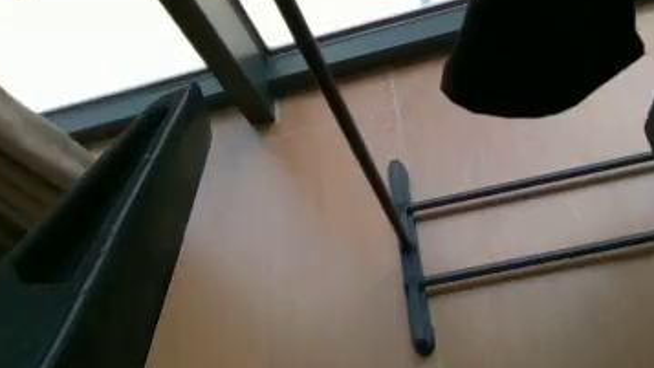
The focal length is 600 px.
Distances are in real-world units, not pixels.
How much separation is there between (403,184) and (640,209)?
1.585ft

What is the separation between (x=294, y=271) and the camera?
1306 mm

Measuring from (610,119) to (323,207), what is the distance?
658 millimetres

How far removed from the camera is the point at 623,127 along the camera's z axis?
118.5 centimetres

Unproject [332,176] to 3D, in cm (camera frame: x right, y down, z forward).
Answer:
(1.6, -2.1, 139.8)

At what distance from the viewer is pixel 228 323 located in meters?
1.288

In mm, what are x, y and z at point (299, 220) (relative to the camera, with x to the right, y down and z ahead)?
(-58, 79, 1370)

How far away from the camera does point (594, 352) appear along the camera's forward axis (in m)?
1.004

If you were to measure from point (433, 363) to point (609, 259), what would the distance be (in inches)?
14.85

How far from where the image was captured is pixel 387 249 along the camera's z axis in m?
1.256

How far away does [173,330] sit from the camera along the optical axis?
1.322 m

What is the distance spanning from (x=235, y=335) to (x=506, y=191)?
0.628 m

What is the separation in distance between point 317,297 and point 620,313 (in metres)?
0.579

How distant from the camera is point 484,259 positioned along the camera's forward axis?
1153 mm

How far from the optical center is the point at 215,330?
128.7 centimetres

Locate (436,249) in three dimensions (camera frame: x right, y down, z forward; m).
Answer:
(0.224, 0.131, 1.200)

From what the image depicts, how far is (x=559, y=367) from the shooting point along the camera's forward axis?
39.92 inches
